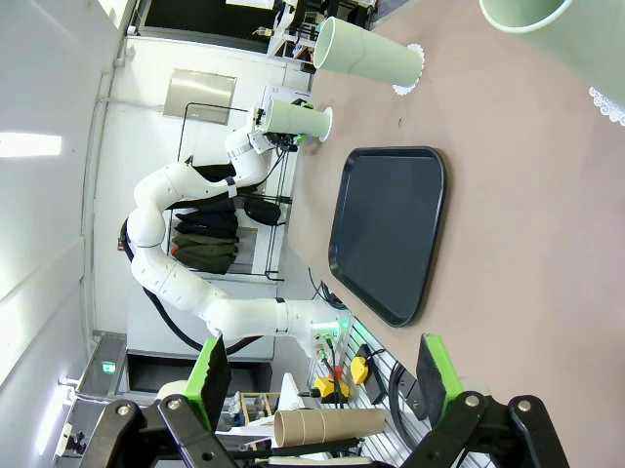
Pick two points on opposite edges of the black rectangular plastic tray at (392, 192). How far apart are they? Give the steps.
Real size ≈ 26.5 cm
Edge pixels: (371, 308), (400, 147)
Size in pixels = sqrt((400 - 371)^2 + (308 - 147)^2) = 164 px
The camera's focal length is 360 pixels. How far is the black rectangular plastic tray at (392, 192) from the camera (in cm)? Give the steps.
Distance from the camera = focal length * real size / size in pixels = 360 * 26.5 / 164 = 58.2 cm
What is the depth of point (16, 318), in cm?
213.1
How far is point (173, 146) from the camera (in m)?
3.946
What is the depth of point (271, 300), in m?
1.003
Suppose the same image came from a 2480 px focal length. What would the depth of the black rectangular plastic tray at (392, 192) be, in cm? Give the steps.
Distance from the camera = focal length * real size / size in pixels = 2480 * 26.5 / 164 = 400.7 cm
